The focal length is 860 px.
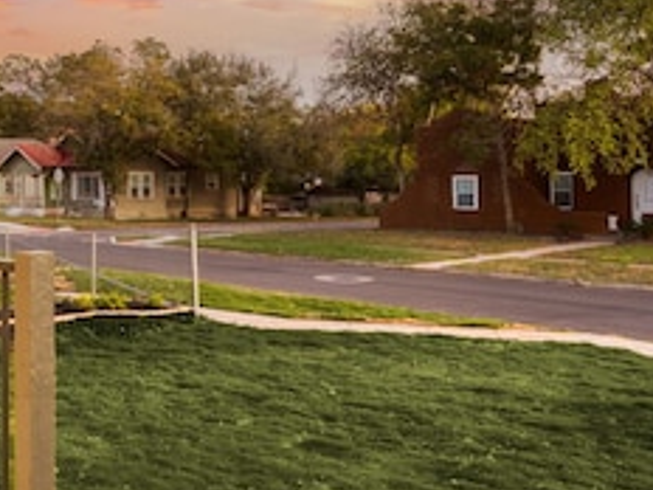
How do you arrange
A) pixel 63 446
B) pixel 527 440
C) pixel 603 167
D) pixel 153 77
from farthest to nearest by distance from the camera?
pixel 153 77 > pixel 603 167 > pixel 527 440 > pixel 63 446

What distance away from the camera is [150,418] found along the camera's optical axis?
14.7 feet

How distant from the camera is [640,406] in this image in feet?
18.0

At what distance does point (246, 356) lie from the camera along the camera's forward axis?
21.0ft

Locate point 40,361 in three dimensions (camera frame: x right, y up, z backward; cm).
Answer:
(-70, -29, -206)

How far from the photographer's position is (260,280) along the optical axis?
12.9m

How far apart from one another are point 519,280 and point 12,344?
1221 cm

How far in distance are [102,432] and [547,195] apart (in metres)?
21.3

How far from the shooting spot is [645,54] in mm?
18423

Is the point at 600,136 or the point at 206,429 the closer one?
the point at 206,429

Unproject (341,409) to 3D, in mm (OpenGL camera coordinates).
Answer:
(40, -885, -4965)

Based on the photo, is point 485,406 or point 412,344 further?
point 412,344

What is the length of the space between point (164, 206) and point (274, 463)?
91.1 feet

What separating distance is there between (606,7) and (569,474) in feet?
52.3

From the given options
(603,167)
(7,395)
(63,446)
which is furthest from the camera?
(603,167)

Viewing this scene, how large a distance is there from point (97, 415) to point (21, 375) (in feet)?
8.32

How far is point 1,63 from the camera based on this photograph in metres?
42.5

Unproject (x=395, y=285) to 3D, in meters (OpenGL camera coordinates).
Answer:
(0.85, -0.54, -12.74)

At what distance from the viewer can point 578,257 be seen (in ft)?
55.5

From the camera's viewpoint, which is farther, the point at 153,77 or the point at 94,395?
the point at 153,77

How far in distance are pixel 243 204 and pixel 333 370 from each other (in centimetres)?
2771

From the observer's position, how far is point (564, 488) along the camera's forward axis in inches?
150

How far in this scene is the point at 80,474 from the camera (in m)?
3.49
